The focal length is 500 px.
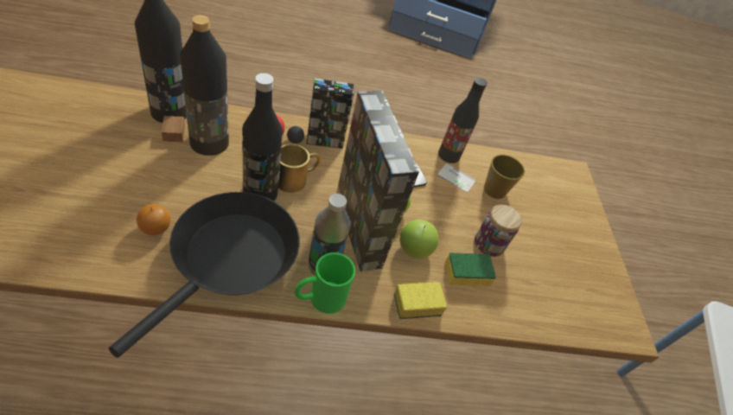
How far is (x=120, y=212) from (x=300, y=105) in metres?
1.410

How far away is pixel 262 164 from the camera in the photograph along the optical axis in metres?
0.972

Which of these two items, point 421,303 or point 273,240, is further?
point 273,240

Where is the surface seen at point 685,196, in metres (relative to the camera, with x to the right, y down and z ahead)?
(1.534, -0.052, 2.397)

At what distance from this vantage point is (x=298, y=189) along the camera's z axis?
3.638 feet

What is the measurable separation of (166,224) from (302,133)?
1.281 ft

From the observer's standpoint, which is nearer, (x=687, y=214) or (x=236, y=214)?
(x=236, y=214)

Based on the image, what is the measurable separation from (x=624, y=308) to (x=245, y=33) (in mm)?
2230

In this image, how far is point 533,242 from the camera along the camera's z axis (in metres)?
1.146

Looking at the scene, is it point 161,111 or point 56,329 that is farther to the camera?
point 56,329

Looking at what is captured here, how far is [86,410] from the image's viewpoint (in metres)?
1.331

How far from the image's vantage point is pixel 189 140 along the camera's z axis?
44.28 inches

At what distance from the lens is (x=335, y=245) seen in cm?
89.8

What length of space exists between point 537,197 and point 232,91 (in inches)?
61.02

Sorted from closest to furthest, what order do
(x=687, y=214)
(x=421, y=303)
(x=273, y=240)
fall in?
(x=421, y=303) → (x=273, y=240) → (x=687, y=214)

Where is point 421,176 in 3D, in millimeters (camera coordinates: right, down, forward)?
(133, -74, 1205)

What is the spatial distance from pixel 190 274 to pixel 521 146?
74.44 inches

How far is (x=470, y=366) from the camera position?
1.620 metres

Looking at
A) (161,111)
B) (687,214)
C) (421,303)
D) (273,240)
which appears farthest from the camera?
(687,214)

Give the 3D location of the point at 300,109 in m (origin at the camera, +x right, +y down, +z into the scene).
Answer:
(-0.303, -0.450, 2.283)

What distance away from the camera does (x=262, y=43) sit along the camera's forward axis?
255.9 cm

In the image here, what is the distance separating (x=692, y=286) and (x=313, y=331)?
1564 millimetres

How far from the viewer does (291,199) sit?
109.5 cm
